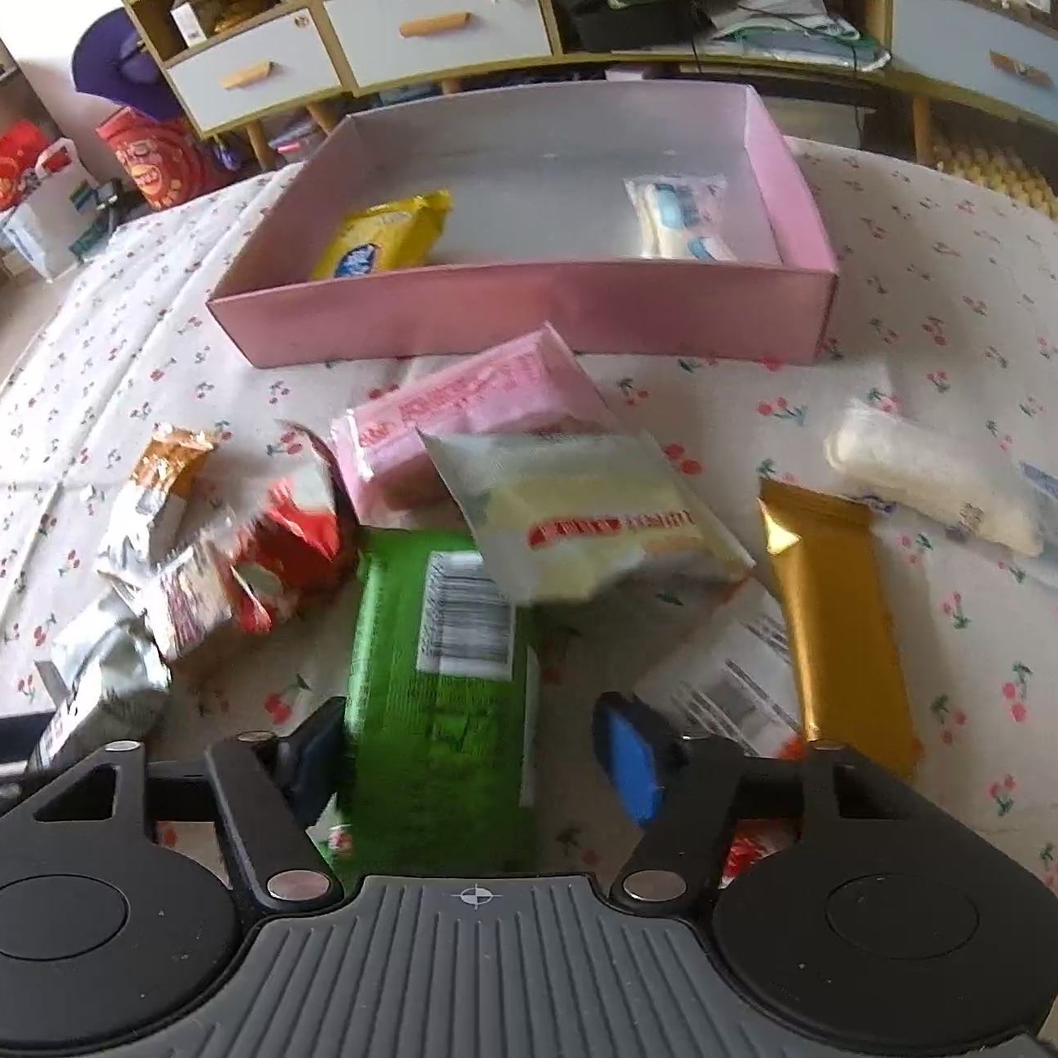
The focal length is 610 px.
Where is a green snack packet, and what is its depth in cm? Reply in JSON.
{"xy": [441, 692], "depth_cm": 12.0}
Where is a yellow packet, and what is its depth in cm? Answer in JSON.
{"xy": [388, 237], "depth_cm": 24.9}
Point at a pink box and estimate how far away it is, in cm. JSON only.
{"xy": [535, 314], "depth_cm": 21.2}
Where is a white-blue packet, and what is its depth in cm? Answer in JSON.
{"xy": [681, 220], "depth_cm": 21.4}
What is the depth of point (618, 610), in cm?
17.5
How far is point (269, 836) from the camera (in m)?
0.07
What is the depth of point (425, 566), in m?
0.13
